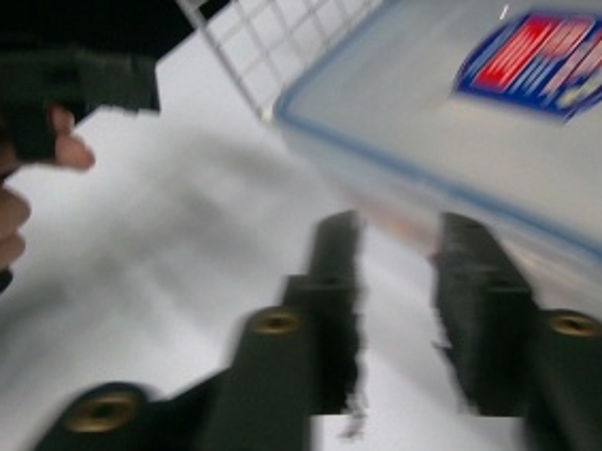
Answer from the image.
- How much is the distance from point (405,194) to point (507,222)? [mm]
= 37
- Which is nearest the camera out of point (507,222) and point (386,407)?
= point (507,222)
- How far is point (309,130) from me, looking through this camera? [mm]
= 196
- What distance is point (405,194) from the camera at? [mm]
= 156
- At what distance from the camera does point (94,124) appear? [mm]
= 483
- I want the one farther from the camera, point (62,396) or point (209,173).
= point (209,173)
